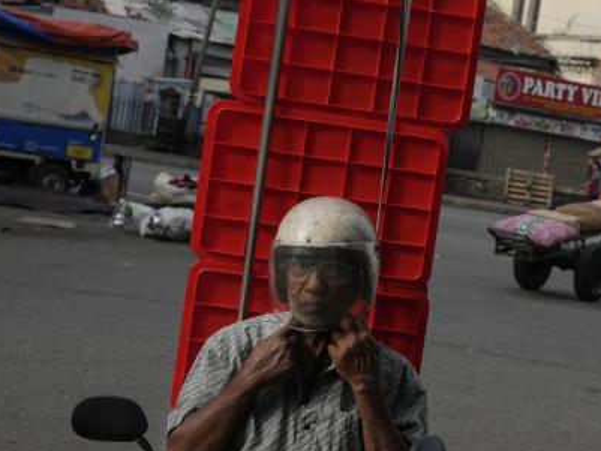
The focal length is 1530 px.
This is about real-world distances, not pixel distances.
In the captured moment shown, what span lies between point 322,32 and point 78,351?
6123 millimetres

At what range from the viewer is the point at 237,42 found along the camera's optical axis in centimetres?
445

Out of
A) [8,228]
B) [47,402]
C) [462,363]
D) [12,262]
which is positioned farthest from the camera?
[8,228]

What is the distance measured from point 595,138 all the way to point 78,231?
34.0m

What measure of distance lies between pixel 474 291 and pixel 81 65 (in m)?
9.23

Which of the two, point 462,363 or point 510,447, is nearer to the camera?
point 510,447

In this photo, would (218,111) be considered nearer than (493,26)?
Yes

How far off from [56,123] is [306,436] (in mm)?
20991

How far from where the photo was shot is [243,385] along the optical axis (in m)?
3.10

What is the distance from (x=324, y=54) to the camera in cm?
447

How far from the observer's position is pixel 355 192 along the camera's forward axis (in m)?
4.47

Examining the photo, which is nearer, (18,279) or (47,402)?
(47,402)

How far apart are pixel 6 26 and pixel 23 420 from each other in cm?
1617

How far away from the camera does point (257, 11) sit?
442cm

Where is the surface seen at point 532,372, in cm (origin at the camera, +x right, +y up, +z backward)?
(178, -112, -1164)

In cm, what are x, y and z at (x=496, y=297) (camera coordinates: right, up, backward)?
(220, -81, -1704)

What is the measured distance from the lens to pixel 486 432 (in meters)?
9.12

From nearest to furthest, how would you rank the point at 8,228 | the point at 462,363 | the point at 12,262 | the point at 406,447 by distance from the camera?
the point at 406,447, the point at 462,363, the point at 12,262, the point at 8,228

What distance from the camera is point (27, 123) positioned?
927 inches

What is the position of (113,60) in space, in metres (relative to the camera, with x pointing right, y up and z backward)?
(-2.97, 2.62, -24.46)

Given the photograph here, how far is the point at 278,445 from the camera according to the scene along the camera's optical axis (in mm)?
3159

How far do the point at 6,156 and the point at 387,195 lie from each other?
19.6 metres

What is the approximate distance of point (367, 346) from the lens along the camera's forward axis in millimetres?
3145
